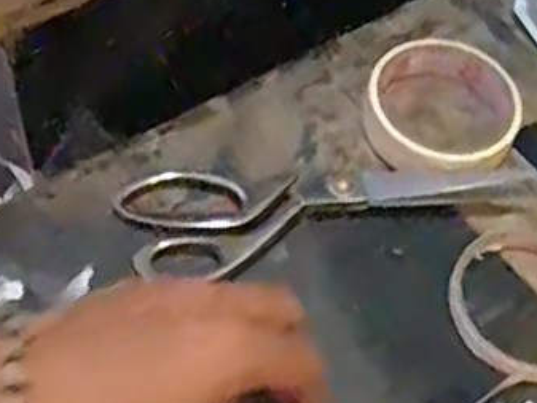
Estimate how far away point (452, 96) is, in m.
0.534
